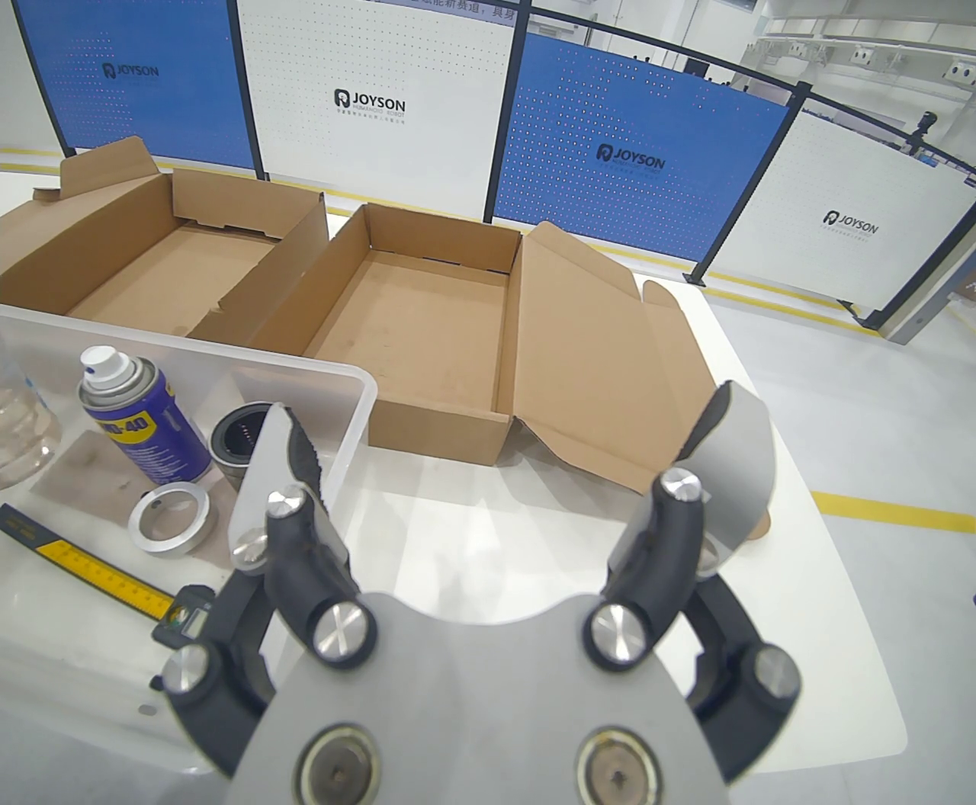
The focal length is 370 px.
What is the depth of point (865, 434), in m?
1.615
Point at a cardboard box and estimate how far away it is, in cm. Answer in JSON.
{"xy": [473, 325], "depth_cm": 43.5}
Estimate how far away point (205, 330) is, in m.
0.292
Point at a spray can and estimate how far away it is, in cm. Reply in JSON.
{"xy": [126, 395], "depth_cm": 19.4}
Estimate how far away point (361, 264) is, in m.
0.481
